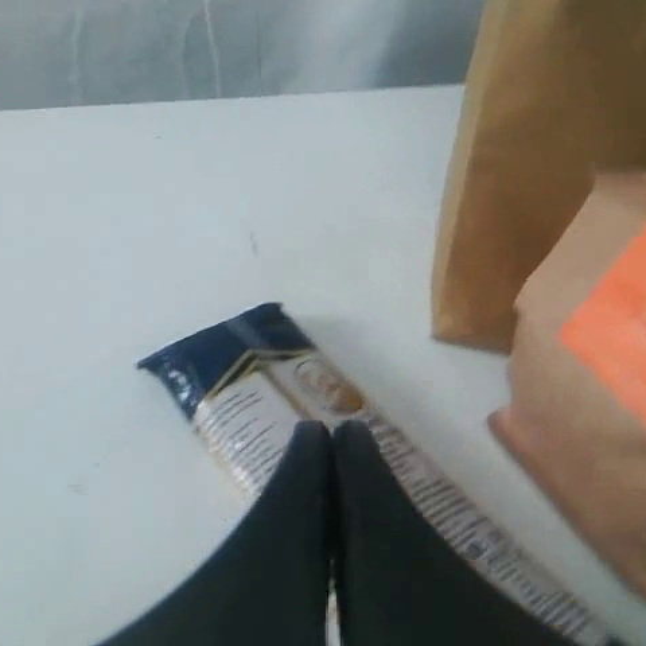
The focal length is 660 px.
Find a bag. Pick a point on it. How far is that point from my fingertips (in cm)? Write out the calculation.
Where the fingertips would meet: at (333, 469), depth ≈ 12.0 cm
Bag: at (629, 417), depth ≈ 27.0 cm
Ahead = object depth - fingertip depth = 27.0 - 12.0 = 15.0 cm
Right of the fingertips ≈ 12.1 cm
Down from the fingertips ≈ 1.9 cm
Total distance = sqrt(ahead^2 + right^2 + down^2) = sqrt(15.0^2 + 12.1^2 + 1.9^2) = 19.4 cm
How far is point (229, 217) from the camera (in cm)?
53.4
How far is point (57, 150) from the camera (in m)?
0.601
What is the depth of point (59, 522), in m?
0.322
